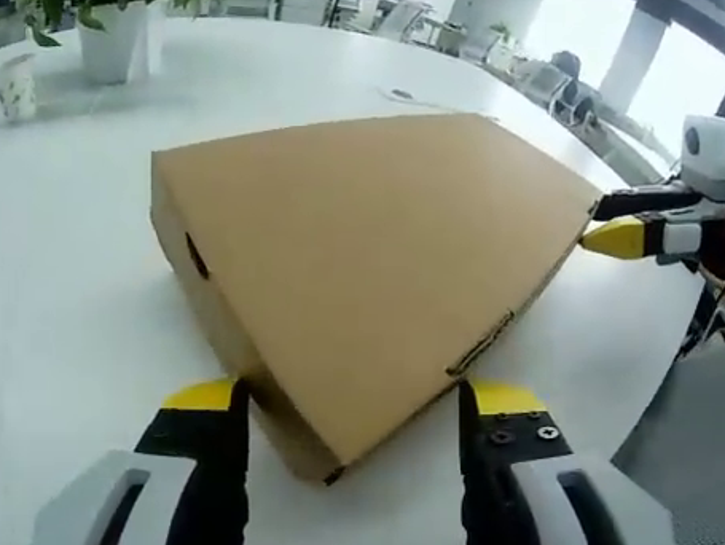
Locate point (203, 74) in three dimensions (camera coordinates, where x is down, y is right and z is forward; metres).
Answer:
(-0.298, -0.242, 0.407)

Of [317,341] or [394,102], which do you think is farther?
[394,102]

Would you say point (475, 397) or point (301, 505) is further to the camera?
point (301, 505)

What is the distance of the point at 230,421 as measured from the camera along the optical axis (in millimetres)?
84

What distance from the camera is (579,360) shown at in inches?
9.81

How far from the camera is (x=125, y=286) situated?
0.586 ft

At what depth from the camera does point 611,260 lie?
387mm

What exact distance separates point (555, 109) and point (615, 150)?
156.5cm

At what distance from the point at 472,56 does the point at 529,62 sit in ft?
3.307

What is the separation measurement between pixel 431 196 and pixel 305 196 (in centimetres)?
5.8

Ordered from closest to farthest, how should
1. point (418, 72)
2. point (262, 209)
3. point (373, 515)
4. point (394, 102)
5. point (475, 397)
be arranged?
point (475, 397) < point (262, 209) < point (373, 515) < point (394, 102) < point (418, 72)

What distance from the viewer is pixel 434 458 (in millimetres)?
171

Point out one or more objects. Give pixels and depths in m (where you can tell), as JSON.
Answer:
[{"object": "paper cup", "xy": [16, 86]}, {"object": "closed brown cardboard shoe box", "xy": [349, 254], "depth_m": 0.117}]

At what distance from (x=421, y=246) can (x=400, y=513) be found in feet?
0.459

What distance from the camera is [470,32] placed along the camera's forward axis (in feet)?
10.568

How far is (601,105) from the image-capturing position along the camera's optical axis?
3.632 m

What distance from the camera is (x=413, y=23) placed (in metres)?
2.218

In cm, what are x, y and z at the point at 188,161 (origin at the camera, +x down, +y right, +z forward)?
(-4.8, -7.7, 13.0)
